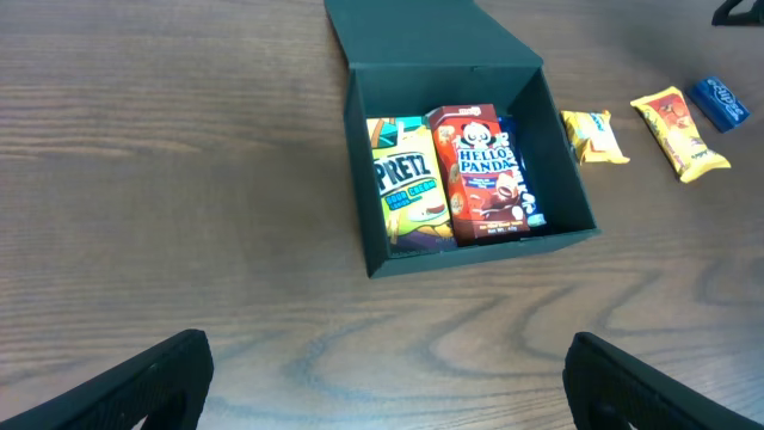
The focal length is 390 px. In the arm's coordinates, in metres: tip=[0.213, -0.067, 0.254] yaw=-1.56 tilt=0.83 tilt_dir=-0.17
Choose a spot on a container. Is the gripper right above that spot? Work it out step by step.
Container: at (561, 179)
Where the gripper would land: (324, 357)
Gap right in the picture ≈ 0.219 m
Gap up in the picture ≈ 0.167 m
Picture right, in the arm's axes = (cos(yaw), sin(yaw)) = (cos(-1.56), sin(-1.56)) = (0.011, -1.000)
Picture up, in the arm's axes = (-sin(yaw), cos(yaw)) = (1.000, 0.011)
Move = gap right · picture right + gap up · picture up = 0.219 · (0.011, -1.000) + 0.167 · (1.000, 0.011) = (0.169, -0.217) m
New position = tip + move = (0.213, -0.067) + (0.169, -0.217) = (0.382, -0.284) m
Length of the move = √(0.169² + (-0.217)²) = 0.275 m
Lined up (within 0.02 m)? 0.275 ≥ 0.02, so no
